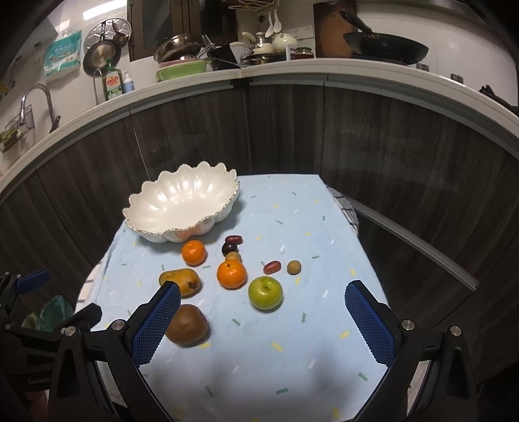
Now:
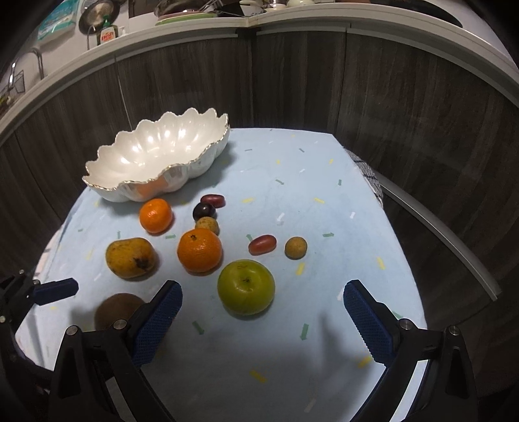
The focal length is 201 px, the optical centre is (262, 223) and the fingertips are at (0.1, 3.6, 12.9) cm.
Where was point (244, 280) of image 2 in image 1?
[264, 287]
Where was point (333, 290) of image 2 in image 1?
[320, 291]
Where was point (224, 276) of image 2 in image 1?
[252, 286]
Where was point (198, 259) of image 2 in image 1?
[232, 279]
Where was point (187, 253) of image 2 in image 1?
[225, 276]
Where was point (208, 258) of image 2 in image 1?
[239, 278]
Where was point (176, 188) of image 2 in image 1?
[206, 231]
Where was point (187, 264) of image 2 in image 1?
[225, 283]
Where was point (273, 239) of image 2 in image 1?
[279, 263]
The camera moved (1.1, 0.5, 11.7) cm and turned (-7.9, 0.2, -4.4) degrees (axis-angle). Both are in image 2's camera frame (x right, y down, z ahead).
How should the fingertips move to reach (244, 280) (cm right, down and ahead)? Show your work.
Same point in image 1: (264, 287)
Lens distortion: small
Without the rotation = (264, 287) rotated by (7.9, -0.2, 4.4) degrees = (260, 258)
Disparity in y = 258 - 280 = -22 px
Pixels from centre = 258 - 223 = 35 px
Depth = (focal length × move down - pixels from centre × move ahead) / disparity = (201 × 0.5 - 35 × 11.7) / (-22) = (100.5 - 409.5) / (-22) = -309 / (-22) = 14.0 cm
Right of the camera = (x - centre x) × depth / focal length = (244 - 262) × 14.0 / 201 = -1.3 cm
Down from the camera = (y - centre y) × depth / focal length = (280 - 223) × 14.0 / 201 = 4.0 cm
Offset = (right, down, depth) - fingertips = (-1.3, 4.0, 14.0) - (0.1, 3.6, 12.9) = (-1.4, 0.4, 1.1) cm
If I closed now, would that point be between the fingertips? maybe
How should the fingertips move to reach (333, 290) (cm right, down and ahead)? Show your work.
Same point in image 1: (320, 291)
Lens distortion: too large to triangulate
Depth by eye ≈ 17.9 cm
Right of the camera ≈ 6.9 cm
Down from the camera ≈ 6.5 cm
Offset = (right, down, depth) - fingertips = (6.9, 6.5, 17.9) - (0.1, 3.6, 12.9) = (6.8, 2.9, 5.0) cm
If I closed now, would that point be between the fingertips? no
